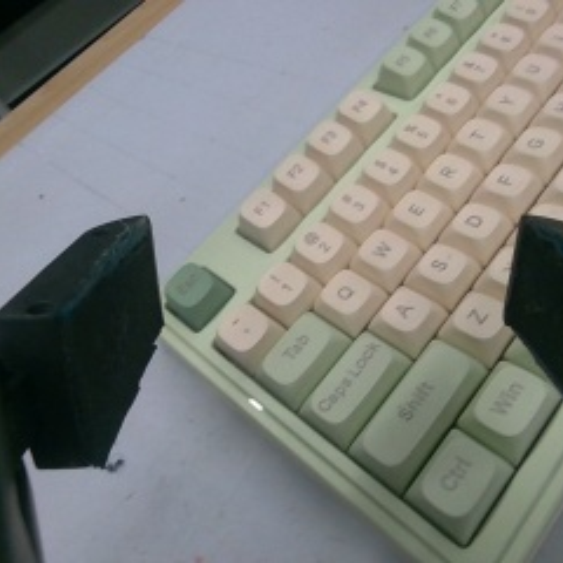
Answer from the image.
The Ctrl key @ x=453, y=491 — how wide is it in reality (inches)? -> around 0.7 inches
